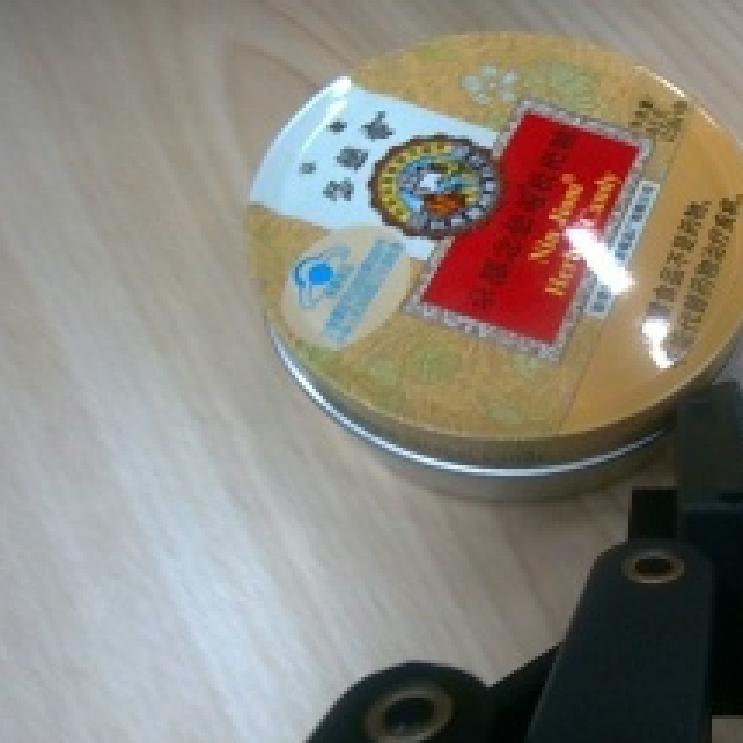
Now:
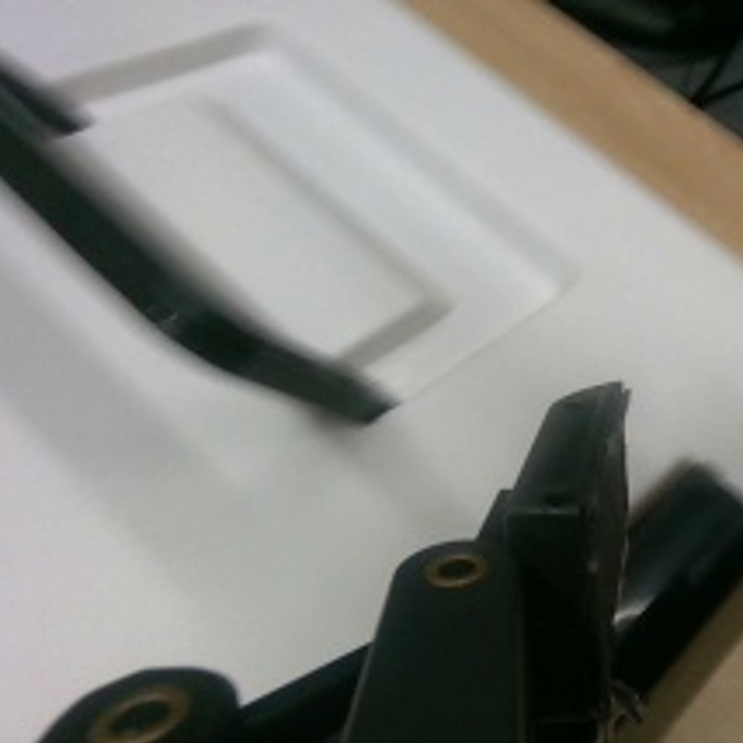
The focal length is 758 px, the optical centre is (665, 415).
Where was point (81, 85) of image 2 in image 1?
out of view
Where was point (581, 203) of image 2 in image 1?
out of view
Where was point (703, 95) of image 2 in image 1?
out of view
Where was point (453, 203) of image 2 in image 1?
out of view
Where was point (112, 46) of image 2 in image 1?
out of view
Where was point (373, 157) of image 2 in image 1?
out of view
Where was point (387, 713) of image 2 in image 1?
on the gripper
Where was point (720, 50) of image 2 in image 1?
out of view
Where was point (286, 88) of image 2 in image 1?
out of view
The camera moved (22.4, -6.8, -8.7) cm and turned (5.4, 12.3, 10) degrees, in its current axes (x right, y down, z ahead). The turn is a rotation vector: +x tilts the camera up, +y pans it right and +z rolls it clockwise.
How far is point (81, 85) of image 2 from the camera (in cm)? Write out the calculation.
In image 1: out of view, so can't triangulate
Depth by eye ≈ 16.5 cm
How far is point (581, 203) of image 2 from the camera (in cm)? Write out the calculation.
In image 1: out of view, so can't triangulate
Depth by eye ≈ 18.0 cm
